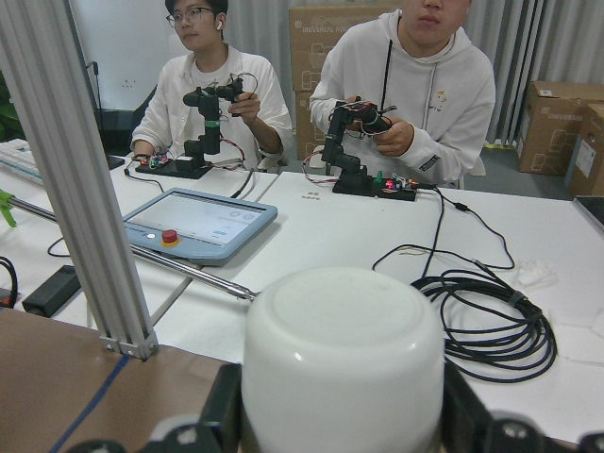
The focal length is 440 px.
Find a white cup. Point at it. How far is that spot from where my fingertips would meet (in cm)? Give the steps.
Where the fingertips would meet: pixel (336, 384), depth ≈ 16.0 cm
White cup: pixel (343, 358), depth ≈ 10.6 cm
Forward = object depth − fingertip depth = 10.6 − 16.0 = -5.4 cm
Right of the fingertips ≈ -0.2 cm
Down from the fingertips ≈ -2.6 cm
Total distance = √(forward² + right² + down²) = √((-5.4)² + (-0.2)² + (-2.6)²) = 6.0 cm
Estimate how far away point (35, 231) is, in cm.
95.1
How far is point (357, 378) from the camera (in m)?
0.105
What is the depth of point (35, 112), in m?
0.385
